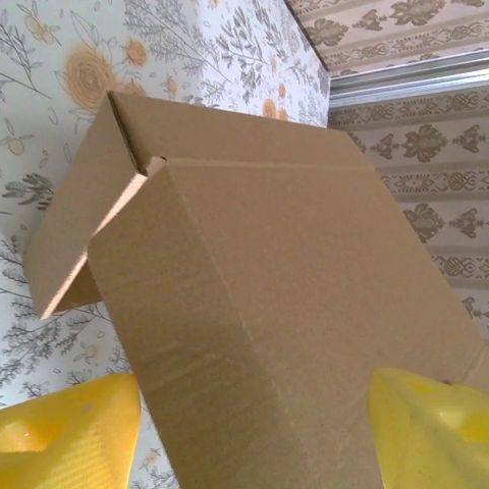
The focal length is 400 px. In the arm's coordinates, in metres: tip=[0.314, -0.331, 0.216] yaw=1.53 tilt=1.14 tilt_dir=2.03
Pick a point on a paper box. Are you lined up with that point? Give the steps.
Paper box: pixel (274, 295)
Going straight down, the gripper lands: left of the picture
Gap right in the picture ≈ 0.042 m
Gap up in the picture ≈ 0.017 m
Picture right, in the arm's axes = (cos(yaw), sin(yaw)) = (cos(1.53), sin(1.53)) = (0.041, 0.999)
Picture up, in the arm's axes = (-sin(yaw), cos(yaw)) = (-0.999, 0.041)
Move = gap right × picture right + gap up × picture up = 0.042 × (0.041, 0.999) + 0.017 × (-0.999, 0.041) = (-0.015, 0.043) m
Target = tip + move = (0.314, -0.331) + (-0.015, 0.043) = (0.299, -0.288) m
Length of the move = √((-0.015)² + 0.043²) = 0.046 m
Lined up (within 0.02 m)? 0.046 ≥ 0.02, so no
